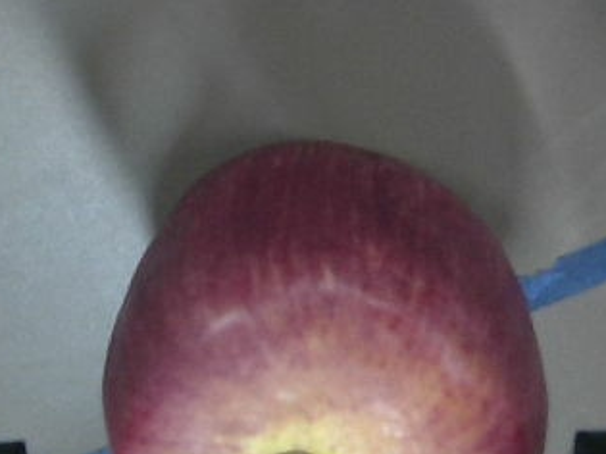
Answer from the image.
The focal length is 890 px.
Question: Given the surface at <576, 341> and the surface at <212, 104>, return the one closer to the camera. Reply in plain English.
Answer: Looks like the surface at <212, 104>.

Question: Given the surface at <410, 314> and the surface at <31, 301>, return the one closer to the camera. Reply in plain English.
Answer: Looks like the surface at <410, 314>.

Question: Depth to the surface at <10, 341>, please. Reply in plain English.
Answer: Depth: 0.199 m.

